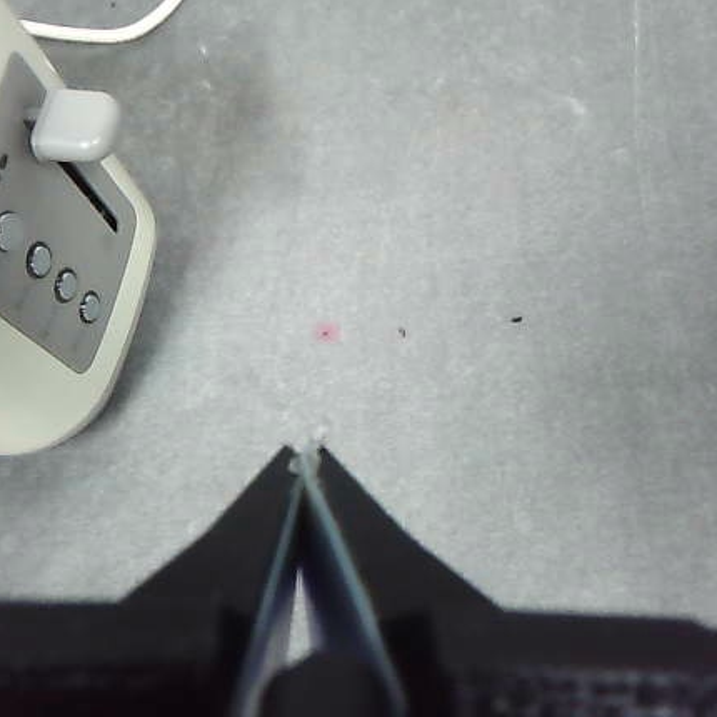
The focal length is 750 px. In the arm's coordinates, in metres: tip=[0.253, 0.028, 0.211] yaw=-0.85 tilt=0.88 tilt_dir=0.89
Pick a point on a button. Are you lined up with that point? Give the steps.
Button: at (9, 232)
Where the gripper would land if lowered vertically: (406, 604)
Offset right in the picture ≈ -0.121 m
Offset up in the picture ≈ 0.105 m
Picture right, in the arm's axes = (cos(yaw), sin(yaw)) = (cos(-0.85), sin(-0.85)) = (0.660, -0.751)
Picture up, in the arm's axes = (-sin(yaw), cos(yaw)) = (0.751, 0.660)
Move = offset right × picture right + offset up × picture up = -0.121 × (0.660, -0.751) + 0.105 × (0.751, 0.660) = (-0.001, 0.160) m
Target = tip + move = (0.253, 0.028) + (-0.001, 0.160) = (0.252, 0.188) m
Distance to move = √((-0.001)² + 0.160²) = 0.160 m
Lined up (within 0.02 m)? 0.160 ≥ 0.02, so no
